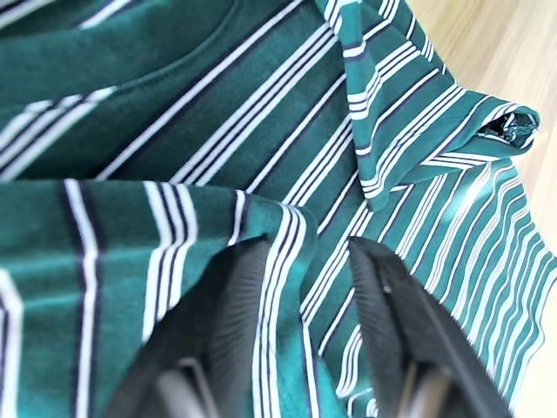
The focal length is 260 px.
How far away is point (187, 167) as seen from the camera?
4.44 inches

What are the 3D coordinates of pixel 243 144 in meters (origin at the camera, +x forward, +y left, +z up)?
(0.126, 0.021, 0.038)

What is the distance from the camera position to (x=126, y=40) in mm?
100

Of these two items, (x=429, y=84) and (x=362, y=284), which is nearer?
(x=362, y=284)

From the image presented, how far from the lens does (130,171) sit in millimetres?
103

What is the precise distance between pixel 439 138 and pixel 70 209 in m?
0.222

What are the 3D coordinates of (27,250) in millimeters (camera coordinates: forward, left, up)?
(81, 80, -8)

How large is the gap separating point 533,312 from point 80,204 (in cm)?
43.2

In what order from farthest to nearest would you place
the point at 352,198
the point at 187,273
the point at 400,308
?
the point at 352,198
the point at 187,273
the point at 400,308

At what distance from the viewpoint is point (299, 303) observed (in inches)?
5.57

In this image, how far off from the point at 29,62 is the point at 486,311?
1.137ft

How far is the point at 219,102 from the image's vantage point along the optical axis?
4.74 inches

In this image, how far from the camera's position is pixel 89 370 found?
96 millimetres

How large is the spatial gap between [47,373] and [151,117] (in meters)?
0.099

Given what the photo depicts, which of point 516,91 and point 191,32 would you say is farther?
point 516,91

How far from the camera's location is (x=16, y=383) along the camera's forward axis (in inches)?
3.30

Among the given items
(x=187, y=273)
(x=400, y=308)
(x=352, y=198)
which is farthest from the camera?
(x=352, y=198)

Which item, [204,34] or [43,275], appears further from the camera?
[204,34]

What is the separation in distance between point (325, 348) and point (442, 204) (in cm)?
14.6

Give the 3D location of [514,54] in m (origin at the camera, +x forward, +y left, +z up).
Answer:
(0.280, -0.248, 0.184)

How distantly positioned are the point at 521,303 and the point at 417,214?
0.210 m

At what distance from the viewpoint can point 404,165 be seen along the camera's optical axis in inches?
7.28

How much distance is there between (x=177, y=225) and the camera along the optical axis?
0.316 feet
